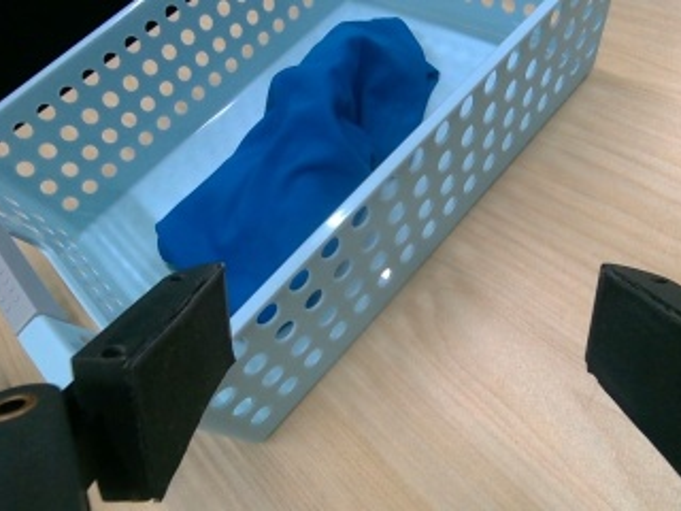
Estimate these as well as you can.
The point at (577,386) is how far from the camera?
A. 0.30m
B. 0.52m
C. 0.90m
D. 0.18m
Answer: D.
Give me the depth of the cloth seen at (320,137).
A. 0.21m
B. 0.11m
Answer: A.
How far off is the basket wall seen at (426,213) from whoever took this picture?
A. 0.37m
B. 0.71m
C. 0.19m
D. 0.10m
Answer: C.
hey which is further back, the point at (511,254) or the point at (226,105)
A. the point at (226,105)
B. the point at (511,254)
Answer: A.
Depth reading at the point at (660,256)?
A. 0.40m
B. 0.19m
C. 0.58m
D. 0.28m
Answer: B.
